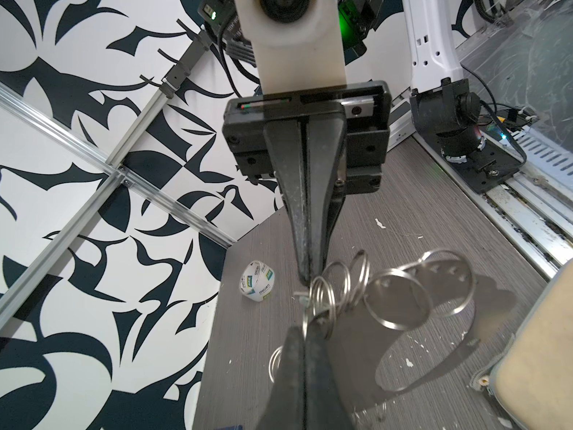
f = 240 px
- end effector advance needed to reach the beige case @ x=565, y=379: 62 millimeters
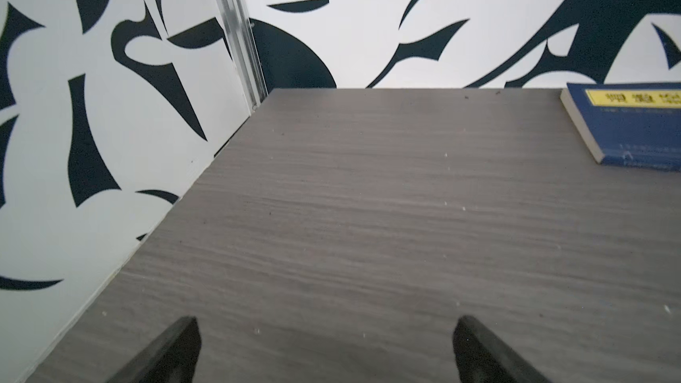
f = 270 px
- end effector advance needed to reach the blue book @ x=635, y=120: 199 millimeters
